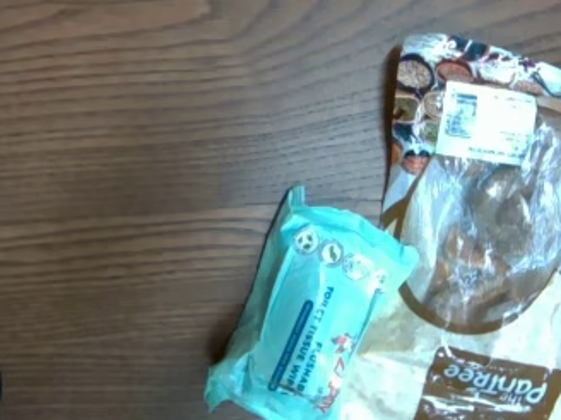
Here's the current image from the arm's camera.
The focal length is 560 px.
Operator: Quick one: depth of the spot at pixel (236, 183)?
Robot: 31.8 cm.
Operator: Judging from the image, how far is the spot at pixel (212, 403) from the spot at pixel (392, 326)?
Robot: 10.5 cm.
Operator: In this picture, how far from the camera is the spot at pixel (327, 304)?
Robot: 29.3 cm.
Operator: distance camera the spot at pixel (389, 192)
Robot: 31.7 cm.
Operator: Judging from the image, how far is the spot at pixel (250, 342) from the spot at pixel (327, 304)?
Robot: 4.7 cm.
Operator: Find out if the spot at pixel (392, 326) is farther than 12 cm from the camera
Answer yes or no.
Robot: Yes.
Operator: How far into the scene is the spot at pixel (212, 403), counting from the camera?
Robot: 30.3 cm.
